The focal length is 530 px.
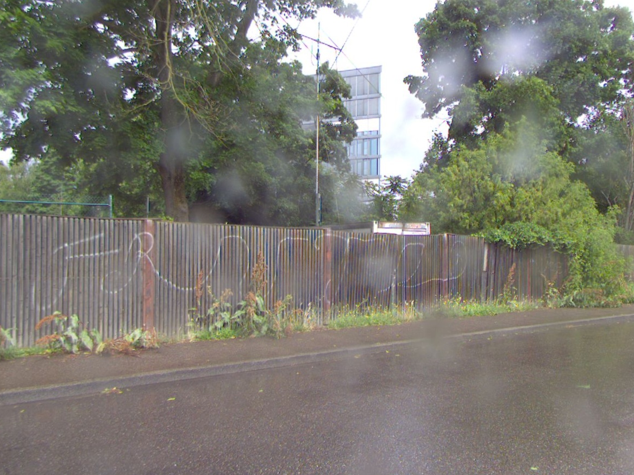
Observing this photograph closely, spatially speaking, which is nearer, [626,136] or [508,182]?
[508,182]

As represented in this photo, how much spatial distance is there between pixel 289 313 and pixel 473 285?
625cm

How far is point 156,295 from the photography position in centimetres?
935

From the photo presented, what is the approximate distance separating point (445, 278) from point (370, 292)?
2855 millimetres

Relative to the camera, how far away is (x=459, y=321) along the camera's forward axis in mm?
11664

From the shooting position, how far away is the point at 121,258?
9.02 m

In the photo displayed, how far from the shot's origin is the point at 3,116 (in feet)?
53.3

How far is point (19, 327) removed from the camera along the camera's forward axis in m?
8.01

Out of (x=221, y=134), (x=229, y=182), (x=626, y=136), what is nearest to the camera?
(x=221, y=134)

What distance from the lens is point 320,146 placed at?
99.9ft

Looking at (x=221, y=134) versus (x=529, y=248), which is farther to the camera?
(x=221, y=134)

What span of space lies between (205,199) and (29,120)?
15538 mm

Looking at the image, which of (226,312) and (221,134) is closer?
(226,312)

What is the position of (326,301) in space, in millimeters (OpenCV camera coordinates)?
(198, 1349, 11701)

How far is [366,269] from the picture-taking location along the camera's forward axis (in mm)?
12414

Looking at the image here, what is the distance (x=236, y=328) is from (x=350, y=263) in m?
3.28

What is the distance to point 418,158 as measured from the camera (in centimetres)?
2590

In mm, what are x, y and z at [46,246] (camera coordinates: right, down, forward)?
(-4270, 141, 8330)

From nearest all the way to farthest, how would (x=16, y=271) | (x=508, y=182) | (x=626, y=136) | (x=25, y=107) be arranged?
(x=16, y=271) → (x=25, y=107) → (x=508, y=182) → (x=626, y=136)

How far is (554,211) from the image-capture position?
65.1ft

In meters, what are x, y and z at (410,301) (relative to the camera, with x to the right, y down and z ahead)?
(2.30, 1.53, 13.28)

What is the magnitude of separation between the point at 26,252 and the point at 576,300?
15.6 metres

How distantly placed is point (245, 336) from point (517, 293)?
31.7 ft
